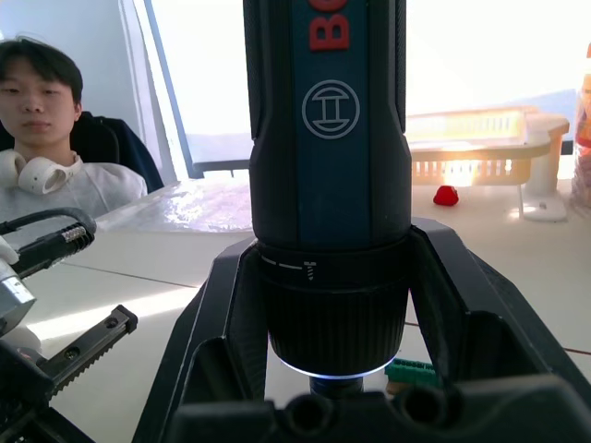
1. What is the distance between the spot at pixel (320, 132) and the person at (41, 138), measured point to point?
It's about 92.5 cm.
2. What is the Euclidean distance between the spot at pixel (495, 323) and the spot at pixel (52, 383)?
My estimate is 14.1 cm.
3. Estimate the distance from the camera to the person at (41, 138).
I'd say 78.6 cm.
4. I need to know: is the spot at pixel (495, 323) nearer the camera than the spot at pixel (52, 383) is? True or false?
True.
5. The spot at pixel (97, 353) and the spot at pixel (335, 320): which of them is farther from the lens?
The spot at pixel (97, 353) is farther.
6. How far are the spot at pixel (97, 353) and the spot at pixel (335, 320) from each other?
Straight line: 12.0 cm.
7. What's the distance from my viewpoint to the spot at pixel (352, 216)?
Looks like 7.4 cm.
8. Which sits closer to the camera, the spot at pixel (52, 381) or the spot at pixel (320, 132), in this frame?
The spot at pixel (320, 132) is in front.
